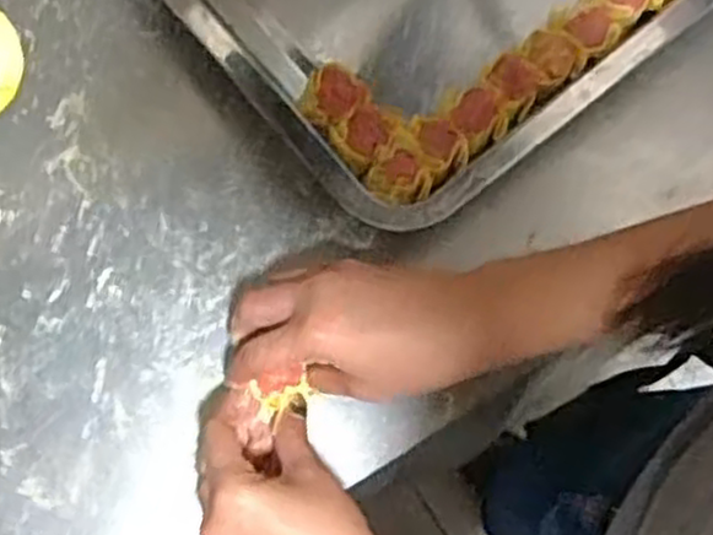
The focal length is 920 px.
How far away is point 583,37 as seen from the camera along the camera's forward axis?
0.549 m

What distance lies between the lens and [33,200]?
0.527 m

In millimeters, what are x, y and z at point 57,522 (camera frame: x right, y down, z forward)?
(-163, 138, 477)

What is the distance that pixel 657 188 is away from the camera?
1.845 feet

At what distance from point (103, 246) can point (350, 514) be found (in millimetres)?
218

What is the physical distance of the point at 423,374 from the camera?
42.7 cm

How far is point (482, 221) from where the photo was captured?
55.5 centimetres

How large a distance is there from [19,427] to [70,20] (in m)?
0.249

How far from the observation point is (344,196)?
48.2 centimetres

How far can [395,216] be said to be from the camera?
48.8 centimetres

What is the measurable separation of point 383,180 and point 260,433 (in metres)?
0.152

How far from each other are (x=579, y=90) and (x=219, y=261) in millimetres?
219

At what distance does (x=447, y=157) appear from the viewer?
0.513 meters

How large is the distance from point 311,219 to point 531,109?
13.9cm

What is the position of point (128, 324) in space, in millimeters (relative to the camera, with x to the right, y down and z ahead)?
(-131, 33, 511)

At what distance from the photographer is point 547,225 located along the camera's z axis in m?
0.554

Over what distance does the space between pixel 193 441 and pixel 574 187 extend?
26.9cm

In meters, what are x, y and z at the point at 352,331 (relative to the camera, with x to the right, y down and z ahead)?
(-0.003, 0.030, 0.423)
